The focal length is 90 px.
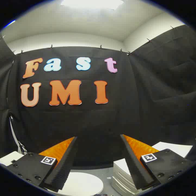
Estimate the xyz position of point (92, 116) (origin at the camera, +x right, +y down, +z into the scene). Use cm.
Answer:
(-7.1, 27.0, 110.5)

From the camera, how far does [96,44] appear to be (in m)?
2.27

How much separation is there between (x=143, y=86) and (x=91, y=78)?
2.634 feet

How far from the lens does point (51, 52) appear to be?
1.14 m

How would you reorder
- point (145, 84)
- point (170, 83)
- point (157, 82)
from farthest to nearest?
1. point (145, 84)
2. point (157, 82)
3. point (170, 83)

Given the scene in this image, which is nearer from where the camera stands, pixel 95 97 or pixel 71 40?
pixel 95 97

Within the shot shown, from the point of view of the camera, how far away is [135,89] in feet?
4.44

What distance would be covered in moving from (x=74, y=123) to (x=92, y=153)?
586 millimetres

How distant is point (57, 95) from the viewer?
1.04 m

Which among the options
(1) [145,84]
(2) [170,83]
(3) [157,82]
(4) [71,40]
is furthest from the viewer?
(4) [71,40]

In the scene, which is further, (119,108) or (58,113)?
(119,108)

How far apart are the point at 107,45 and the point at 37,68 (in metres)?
2.29

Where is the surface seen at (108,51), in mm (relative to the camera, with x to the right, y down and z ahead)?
(206, -1018, 1468)

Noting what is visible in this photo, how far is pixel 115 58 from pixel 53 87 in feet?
3.85

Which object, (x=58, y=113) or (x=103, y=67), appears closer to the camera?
(x=58, y=113)

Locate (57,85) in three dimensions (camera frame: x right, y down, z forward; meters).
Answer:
(-0.519, -0.182, 1.049)

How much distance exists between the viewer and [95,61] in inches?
50.99

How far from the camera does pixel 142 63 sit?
1.30 metres

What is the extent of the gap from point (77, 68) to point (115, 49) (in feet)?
3.27

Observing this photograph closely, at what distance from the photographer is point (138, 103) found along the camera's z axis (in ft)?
4.28

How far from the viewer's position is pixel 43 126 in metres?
0.96

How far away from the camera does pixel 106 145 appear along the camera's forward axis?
1.09 metres

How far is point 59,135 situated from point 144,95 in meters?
1.38
